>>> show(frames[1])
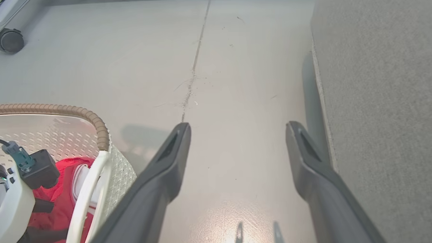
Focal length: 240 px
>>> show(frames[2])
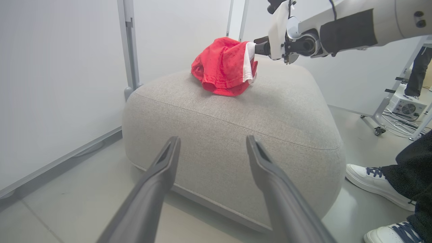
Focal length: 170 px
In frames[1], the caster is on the left.
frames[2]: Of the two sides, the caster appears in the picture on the right.
